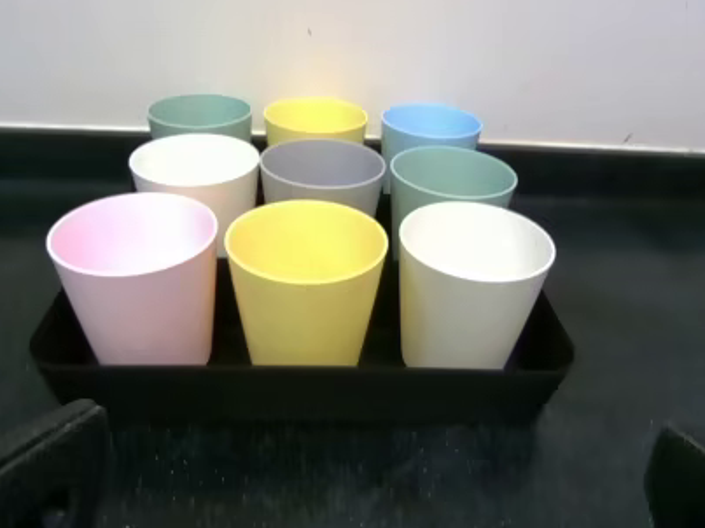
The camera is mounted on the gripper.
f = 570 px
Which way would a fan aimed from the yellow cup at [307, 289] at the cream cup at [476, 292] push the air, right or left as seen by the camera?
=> right
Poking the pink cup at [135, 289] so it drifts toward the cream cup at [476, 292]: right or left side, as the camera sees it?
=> left
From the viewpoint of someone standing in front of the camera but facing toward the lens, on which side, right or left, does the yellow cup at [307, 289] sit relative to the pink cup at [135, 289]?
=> left
